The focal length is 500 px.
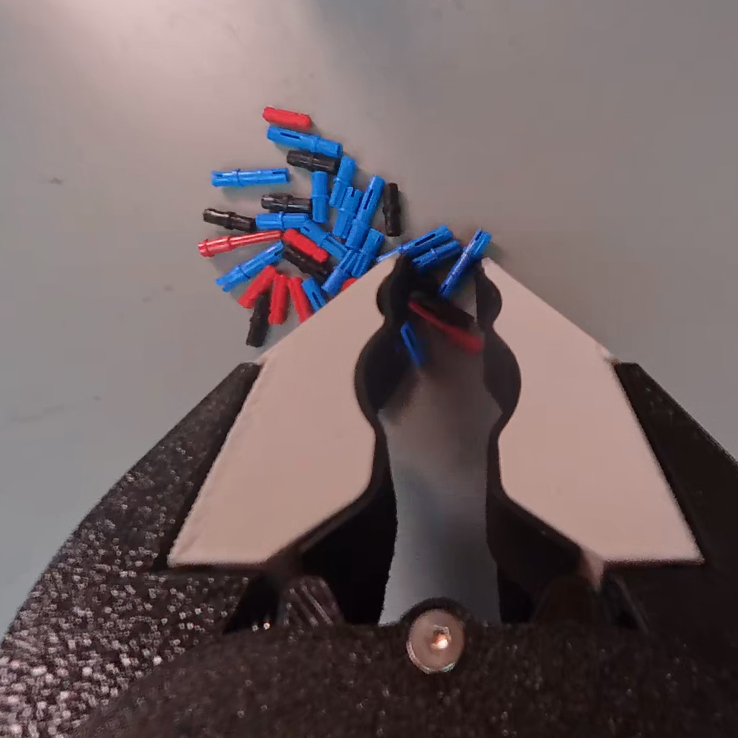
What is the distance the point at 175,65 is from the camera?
0.17 metres

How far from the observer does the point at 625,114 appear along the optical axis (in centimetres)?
13.7

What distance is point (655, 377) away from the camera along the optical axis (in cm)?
13.8

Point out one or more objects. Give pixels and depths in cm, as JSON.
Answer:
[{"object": "red pin", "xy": [447, 326], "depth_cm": 14.9}, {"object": "grey table", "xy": [697, 107], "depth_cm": 13.2}]

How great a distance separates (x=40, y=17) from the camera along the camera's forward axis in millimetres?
183

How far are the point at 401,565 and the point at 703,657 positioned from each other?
11.2cm

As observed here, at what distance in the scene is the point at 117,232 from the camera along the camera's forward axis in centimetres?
17.8

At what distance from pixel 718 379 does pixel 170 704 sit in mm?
147

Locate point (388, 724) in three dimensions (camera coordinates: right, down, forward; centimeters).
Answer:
(0.3, 3.2, 5.0)

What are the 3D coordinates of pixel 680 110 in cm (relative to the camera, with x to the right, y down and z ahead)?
(9.6, -8.0, 13.3)

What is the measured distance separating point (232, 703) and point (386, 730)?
15 millimetres

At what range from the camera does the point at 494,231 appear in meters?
0.15

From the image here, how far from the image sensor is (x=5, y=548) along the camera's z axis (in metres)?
0.19

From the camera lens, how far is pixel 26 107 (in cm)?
18.5
